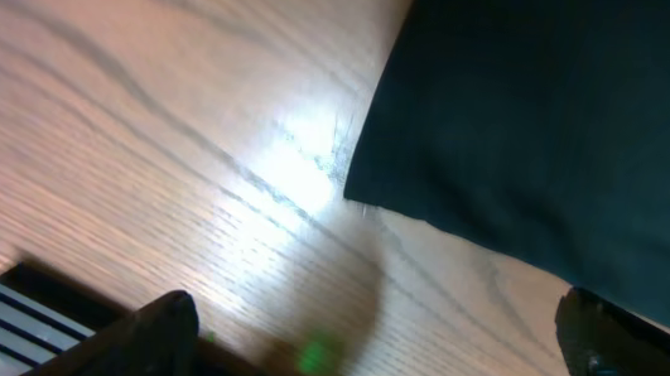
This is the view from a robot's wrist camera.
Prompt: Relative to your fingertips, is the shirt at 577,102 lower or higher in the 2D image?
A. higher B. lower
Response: A. higher

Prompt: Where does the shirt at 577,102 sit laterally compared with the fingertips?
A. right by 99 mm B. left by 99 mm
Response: A. right by 99 mm

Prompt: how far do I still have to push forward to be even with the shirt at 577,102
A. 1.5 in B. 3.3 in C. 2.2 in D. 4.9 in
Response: D. 4.9 in

